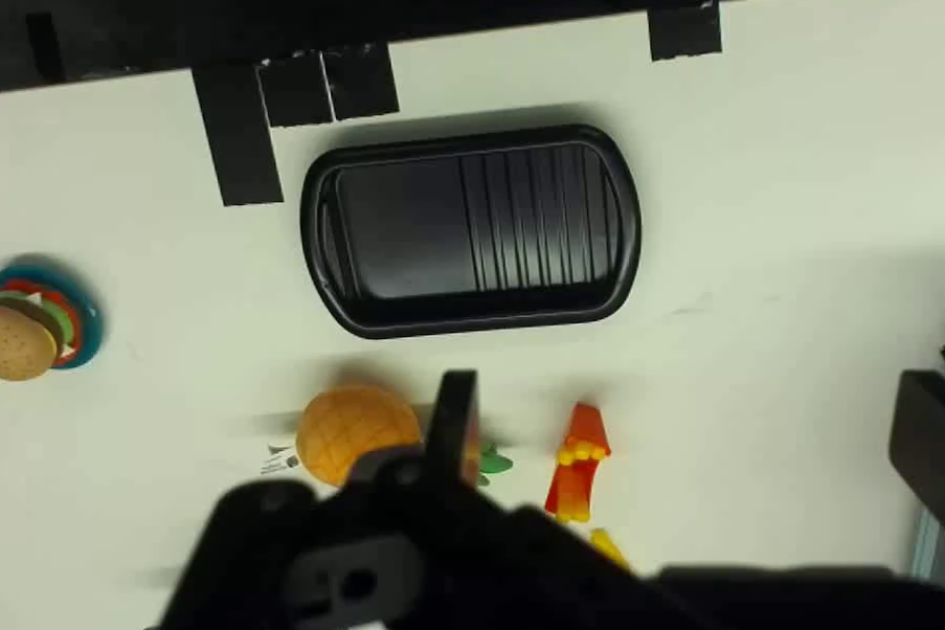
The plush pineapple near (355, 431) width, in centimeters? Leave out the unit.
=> 6.3
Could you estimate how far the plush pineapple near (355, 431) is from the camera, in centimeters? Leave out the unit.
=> 60.5
